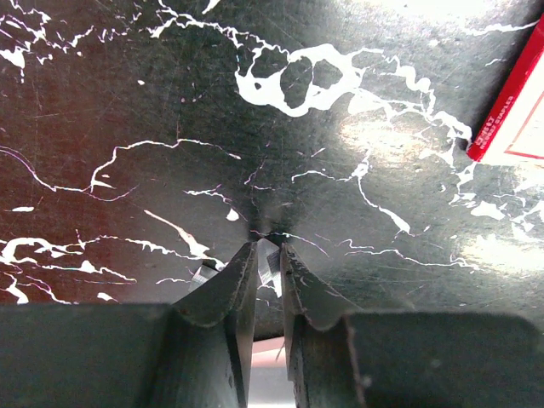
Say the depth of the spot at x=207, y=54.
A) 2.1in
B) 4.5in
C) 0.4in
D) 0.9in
B

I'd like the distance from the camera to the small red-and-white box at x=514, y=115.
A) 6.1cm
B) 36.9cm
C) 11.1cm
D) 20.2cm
C

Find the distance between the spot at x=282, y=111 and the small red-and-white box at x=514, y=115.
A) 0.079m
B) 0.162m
A

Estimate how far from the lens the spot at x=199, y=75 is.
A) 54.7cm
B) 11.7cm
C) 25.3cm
B

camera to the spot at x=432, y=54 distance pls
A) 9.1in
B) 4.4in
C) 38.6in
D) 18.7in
B

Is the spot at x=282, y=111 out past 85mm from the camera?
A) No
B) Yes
B

